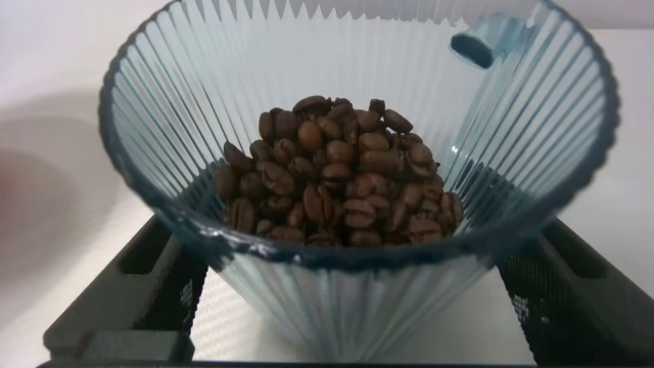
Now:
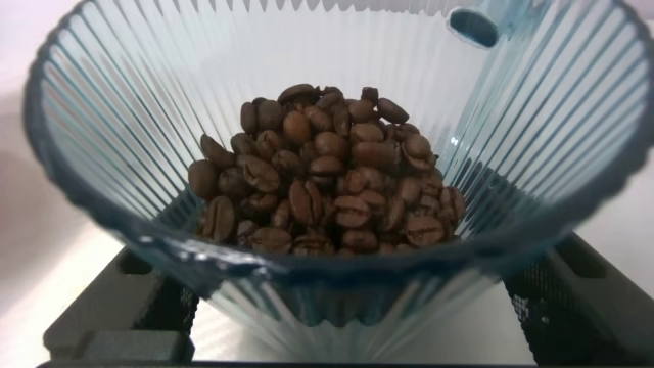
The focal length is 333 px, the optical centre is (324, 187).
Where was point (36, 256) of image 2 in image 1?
[62, 251]
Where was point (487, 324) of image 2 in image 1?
[485, 320]
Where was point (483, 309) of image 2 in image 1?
[481, 306]
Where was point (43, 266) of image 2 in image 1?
[69, 261]
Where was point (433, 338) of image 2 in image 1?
[434, 332]
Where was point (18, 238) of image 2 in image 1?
[46, 235]
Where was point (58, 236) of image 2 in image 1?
[82, 234]
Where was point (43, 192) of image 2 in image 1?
[67, 192]
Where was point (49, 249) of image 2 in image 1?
[74, 246]
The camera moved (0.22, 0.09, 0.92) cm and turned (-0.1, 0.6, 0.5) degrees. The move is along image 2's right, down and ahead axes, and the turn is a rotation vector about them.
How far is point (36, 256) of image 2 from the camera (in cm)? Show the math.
In image 1: (62, 251)
Lens distortion: small
With the camera's turn undone = (62, 251) rotated by (0.1, -0.6, -0.5) degrees = (57, 253)
Shift in x = 57 − 36 = 21 px
Pixels from centre = 57 − 324 = -267 px
Depth = (focal length × move right − pixels from centre × move ahead) ÷ shift = (333 × 0.22 − (-267) × 0.92) ÷ 21 = (73.26 − (-245.64)) ÷ 21 = 318.9 ÷ 21 = 15.2 cm
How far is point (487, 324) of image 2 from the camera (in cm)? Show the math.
In image 1: (485, 320)
Lens distortion: small
With the camera's turn undone = (485, 320) rotated by (0.1, -0.6, -0.5) degrees = (482, 317)
Shift in y = 317 − 324 = -7 px, too small to triangulate
Estimated depth ≈ 12.9 cm
